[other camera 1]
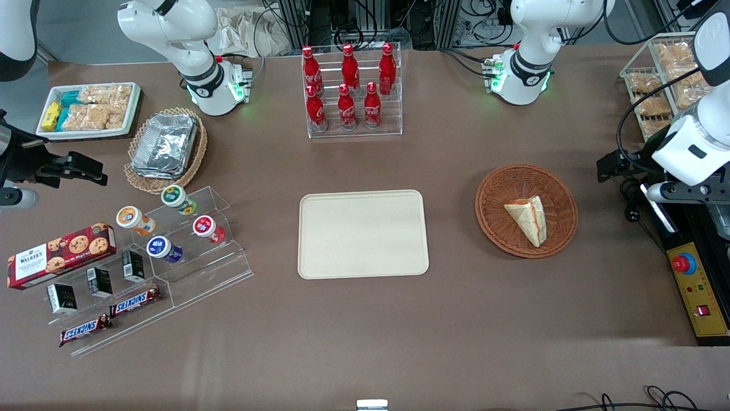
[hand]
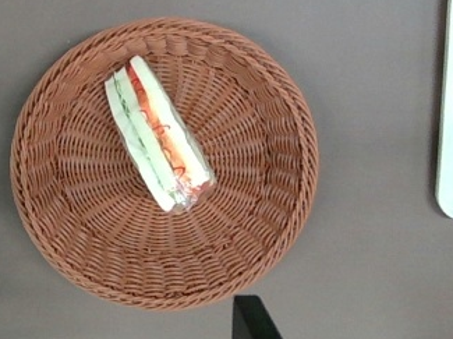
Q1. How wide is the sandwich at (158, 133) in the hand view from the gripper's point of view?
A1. 5.4 centimeters.

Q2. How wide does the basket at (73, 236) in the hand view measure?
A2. 29.5 centimeters.

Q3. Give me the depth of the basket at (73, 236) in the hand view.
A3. 55.7 centimeters.

